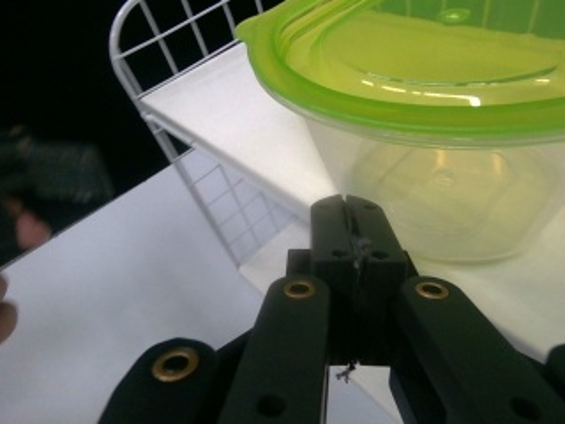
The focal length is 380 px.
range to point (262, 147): 18cm
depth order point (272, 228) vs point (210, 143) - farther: point (272, 228)
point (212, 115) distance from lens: 21cm
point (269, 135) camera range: 18cm
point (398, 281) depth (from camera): 7cm
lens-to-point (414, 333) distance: 6cm
